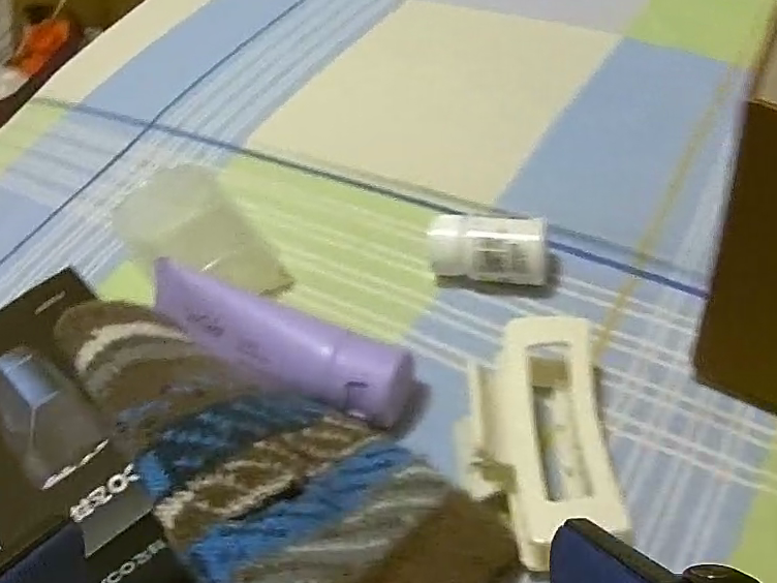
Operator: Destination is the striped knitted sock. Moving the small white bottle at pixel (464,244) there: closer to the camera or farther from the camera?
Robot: closer
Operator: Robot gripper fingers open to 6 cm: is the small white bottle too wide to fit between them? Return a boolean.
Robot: false
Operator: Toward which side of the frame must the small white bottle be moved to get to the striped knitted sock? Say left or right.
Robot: left
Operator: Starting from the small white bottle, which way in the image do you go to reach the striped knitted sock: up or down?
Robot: down
